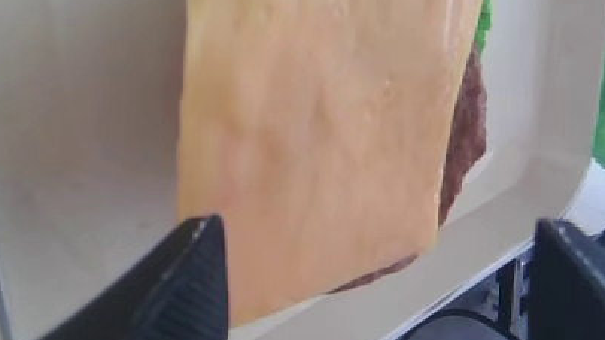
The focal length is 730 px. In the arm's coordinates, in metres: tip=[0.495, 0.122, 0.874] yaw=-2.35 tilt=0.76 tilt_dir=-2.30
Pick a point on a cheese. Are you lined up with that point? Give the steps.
Cheese: at (322, 84)
Where the gripper would land if it went straight down: (227, 162)
Offset right in the picture ≈ 0.025 m
Offset up in the picture ≈ 0.012 m
Picture right, in the arm's axes = (cos(yaw), sin(yaw)) = (cos(-2.35), sin(-2.35)) = (-0.703, -0.711)
Picture up, in the arm's axes = (-sin(yaw), cos(yaw)) = (0.711, -0.703)
Move = offset right * picture right + offset up * picture up = 0.025 * (-0.703, -0.711) + 0.012 * (0.711, -0.703) = (-0.009, -0.026) m
Target = tip + move = (0.495, 0.122) + (-0.009, -0.026) = (0.486, 0.096) m
Length of the move = sqrt((-0.009)^2 + (-0.026)^2) = 0.028 m
Lined up (within 0.02 m)? 0.028 >= 0.02, so no
